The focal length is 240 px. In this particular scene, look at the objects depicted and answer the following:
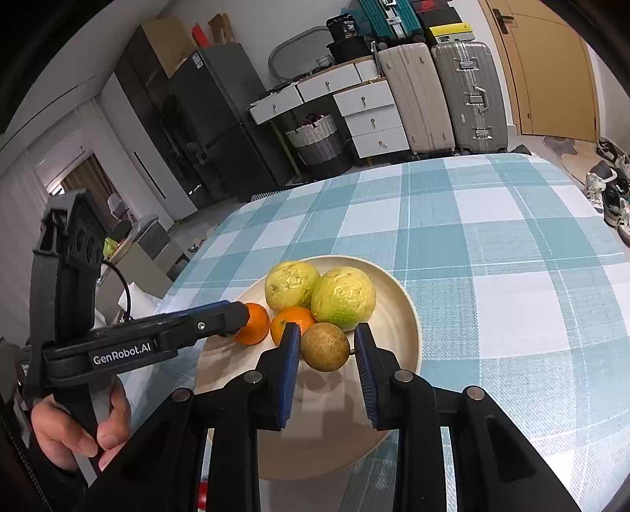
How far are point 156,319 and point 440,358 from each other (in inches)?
7.25

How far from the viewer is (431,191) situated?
0.958ft

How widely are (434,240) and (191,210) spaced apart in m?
3.019

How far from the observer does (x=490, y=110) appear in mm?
876

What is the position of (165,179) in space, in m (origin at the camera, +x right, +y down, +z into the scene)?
(-1.922, -1.112, 2.263)

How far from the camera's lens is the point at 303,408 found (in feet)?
0.521

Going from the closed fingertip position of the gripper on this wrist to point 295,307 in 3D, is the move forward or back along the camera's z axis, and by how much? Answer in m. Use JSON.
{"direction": "forward", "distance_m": 0.060}

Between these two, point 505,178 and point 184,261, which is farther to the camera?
point 184,261

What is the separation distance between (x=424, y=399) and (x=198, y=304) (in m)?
0.348

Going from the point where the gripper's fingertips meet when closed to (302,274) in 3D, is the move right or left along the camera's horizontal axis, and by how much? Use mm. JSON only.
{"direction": "left", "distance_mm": 21}

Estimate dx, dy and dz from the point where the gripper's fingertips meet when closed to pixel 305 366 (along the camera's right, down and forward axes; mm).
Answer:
(-18, 39, 56)

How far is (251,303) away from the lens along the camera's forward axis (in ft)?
0.730

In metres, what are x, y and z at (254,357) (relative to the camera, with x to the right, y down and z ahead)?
(-0.067, 0.080, 0.210)

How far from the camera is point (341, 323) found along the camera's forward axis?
0.168 m

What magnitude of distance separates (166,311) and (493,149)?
5.395ft

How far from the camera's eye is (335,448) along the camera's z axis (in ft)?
0.416

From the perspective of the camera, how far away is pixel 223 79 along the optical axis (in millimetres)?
1242

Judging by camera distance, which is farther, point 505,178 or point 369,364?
point 505,178

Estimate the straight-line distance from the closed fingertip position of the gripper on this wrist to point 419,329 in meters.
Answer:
0.059

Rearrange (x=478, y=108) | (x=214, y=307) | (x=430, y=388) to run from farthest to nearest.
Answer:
(x=478, y=108) → (x=214, y=307) → (x=430, y=388)

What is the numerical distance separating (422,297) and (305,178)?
5.906 feet

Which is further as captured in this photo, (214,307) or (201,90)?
(201,90)

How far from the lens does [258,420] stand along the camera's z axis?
0.062m

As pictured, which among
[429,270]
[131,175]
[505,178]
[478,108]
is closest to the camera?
[429,270]

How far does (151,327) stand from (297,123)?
83.35 inches

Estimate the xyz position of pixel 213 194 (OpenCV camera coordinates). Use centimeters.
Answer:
(-122.2, -84.2, 231.0)

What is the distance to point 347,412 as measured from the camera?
0.476ft
